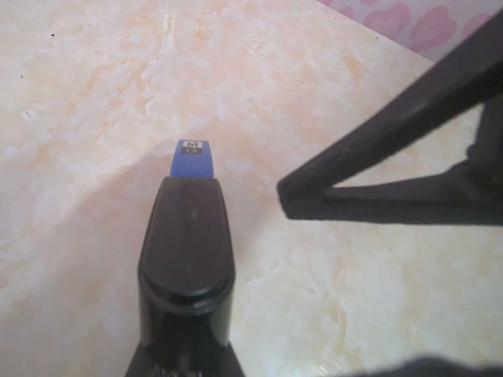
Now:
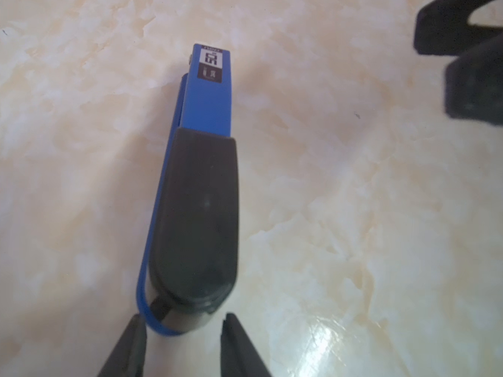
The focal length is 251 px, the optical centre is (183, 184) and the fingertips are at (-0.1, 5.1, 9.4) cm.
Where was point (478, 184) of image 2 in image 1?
[419, 227]
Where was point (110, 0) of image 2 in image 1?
[116, 82]
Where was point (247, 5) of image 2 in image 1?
[228, 82]
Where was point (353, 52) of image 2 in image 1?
[315, 119]
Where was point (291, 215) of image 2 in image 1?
[277, 263]
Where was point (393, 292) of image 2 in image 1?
[363, 323]
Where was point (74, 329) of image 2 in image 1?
out of view
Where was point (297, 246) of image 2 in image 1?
[284, 289]
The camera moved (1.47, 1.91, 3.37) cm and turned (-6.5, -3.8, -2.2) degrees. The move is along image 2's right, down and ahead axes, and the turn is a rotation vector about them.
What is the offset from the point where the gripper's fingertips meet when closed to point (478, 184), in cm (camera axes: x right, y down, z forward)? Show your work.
In image 1: (419, 227)
Lens distortion: small
With the camera's turn undone = (419, 227) rotated by (6.5, 3.8, 2.2) degrees = (447, 210)
Parallax in x = 447 - 478 = -31 px
Pixels from centre = 447 - 183 = 264 px
Depth = (focal length * move right - pixels from centre * move ahead) / parallax = (251 * 1.47 - 264 * 3.37) / (-31) = (368.97 - 889.68) / (-31) = -520.71 / (-31) = 16.8 cm
Right of the camera: about 19.9 cm
Down from the camera: about 0.0 cm
From the fingertips = (right, down, depth) - fingertips = (19.9, 0.0, 16.8) - (-0.1, 5.1, 9.4) = (20.0, -5.1, 7.4) cm
Would the fingertips close on that exact spot? no
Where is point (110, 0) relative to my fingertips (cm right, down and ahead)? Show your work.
In image 1: (116, 82)
Lens distortion: small, but non-square pixels can throw off triangulation
Estimated depth: about 21.3 cm
Right of the camera: about -6.2 cm
Down from the camera: about -14.6 cm
From the fingertips = (right, down, depth) - fingertips = (-6.2, -14.6, 21.3) - (-0.1, 5.1, 9.4) = (-6.1, -19.7, 11.9) cm
Would the fingertips close on that exact spot? no
